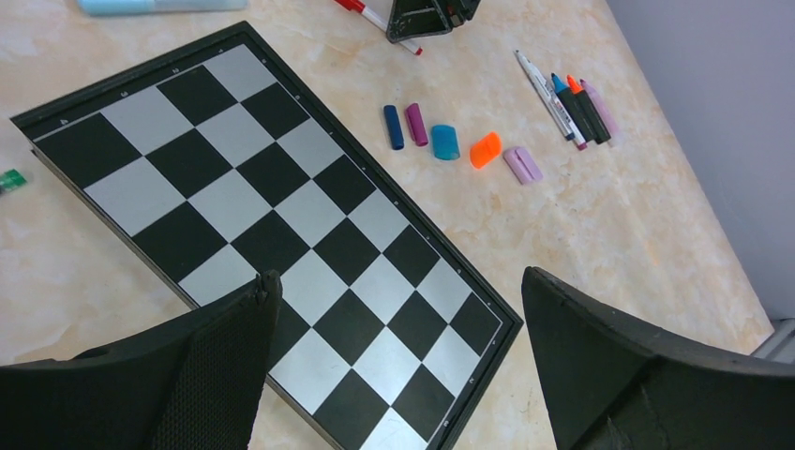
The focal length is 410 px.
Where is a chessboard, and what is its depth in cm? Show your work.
Position in the image: (235, 187)
Opposite edges: (125, 72), (470, 414)
Span in the image = sqrt((470 - 125)^2 + (414 - 72)^2) = 486 px
Real span: about 31.4 cm
Depth = focal length * real span / span in the image = 410 * 31.4 / 486 = 26.5 cm
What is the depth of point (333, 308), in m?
0.258
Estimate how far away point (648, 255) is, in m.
0.500
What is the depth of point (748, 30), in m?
0.594
